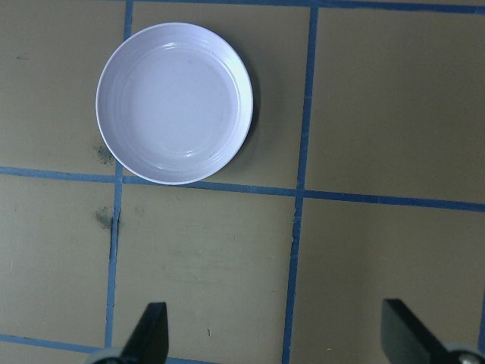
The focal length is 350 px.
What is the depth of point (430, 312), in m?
0.44
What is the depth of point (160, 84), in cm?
45.6
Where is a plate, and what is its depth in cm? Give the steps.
Pixel: (174, 95)
Endpoints: (174, 23), (174, 183)
Size in the image = 183 - 23 = 160 px
True size ≈ 19.8 cm
Depth = focal length × true size / size in the image = 350 × 19.8 / 160 = 43.3 cm
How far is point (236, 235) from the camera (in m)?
0.46
